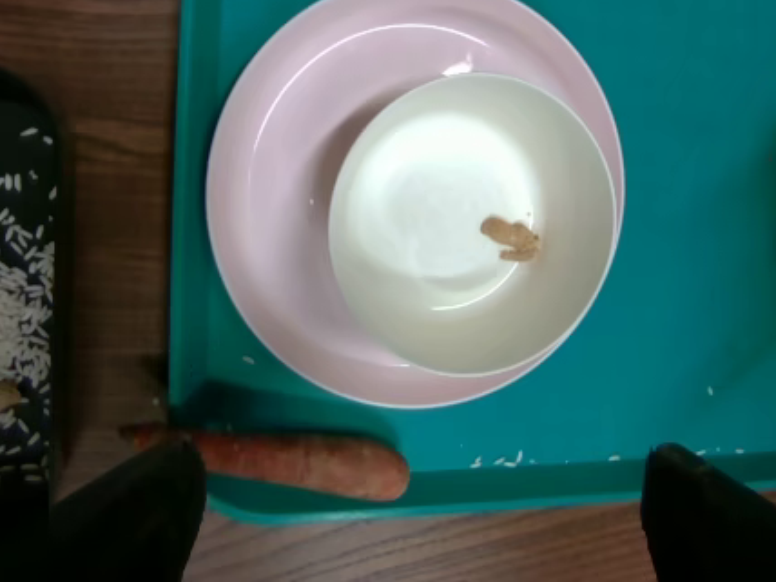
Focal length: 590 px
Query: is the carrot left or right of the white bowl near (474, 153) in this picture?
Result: left
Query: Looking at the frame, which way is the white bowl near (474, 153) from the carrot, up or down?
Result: up
